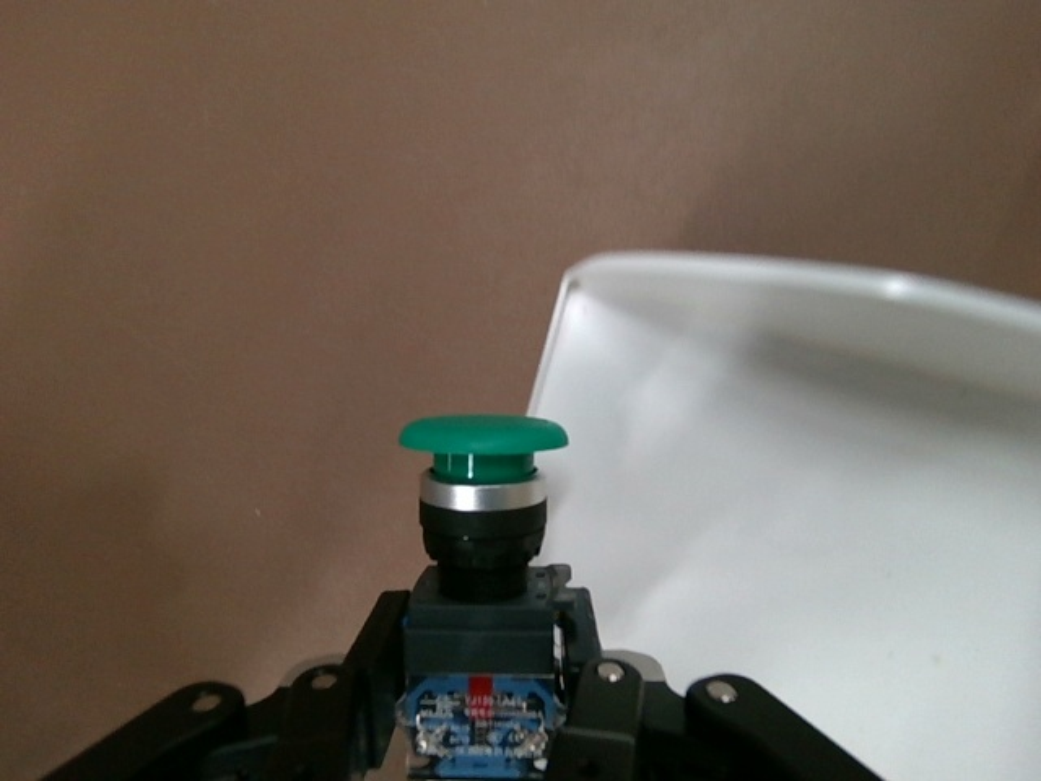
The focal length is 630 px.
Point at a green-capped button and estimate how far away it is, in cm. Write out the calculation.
Location: (479, 448)
Endpoints: (483, 415), (483, 484)
Span in pixels = 484 - 415 = 69 px
Actual span ~ 1.5 cm
Distance = focal length * actual span / span in pixels = 630 * 1.5 / 69 = 13.7 cm
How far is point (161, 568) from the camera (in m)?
0.286
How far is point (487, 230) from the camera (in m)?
0.281
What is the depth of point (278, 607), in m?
0.281
